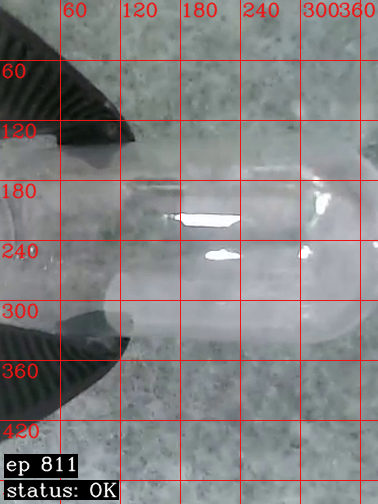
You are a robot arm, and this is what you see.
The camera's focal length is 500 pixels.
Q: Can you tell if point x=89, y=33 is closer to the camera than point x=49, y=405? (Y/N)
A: N
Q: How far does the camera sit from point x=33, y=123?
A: Around 3.9 inches
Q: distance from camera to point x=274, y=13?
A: Around 4.9 inches
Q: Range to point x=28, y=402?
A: Around 3.8 inches
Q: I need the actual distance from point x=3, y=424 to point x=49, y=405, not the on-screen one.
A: Around 0.5 inches
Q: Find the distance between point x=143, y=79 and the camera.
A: Around 5.3 inches
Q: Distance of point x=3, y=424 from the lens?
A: Around 3.5 inches
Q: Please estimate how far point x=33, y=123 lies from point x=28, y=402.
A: Around 2.1 inches
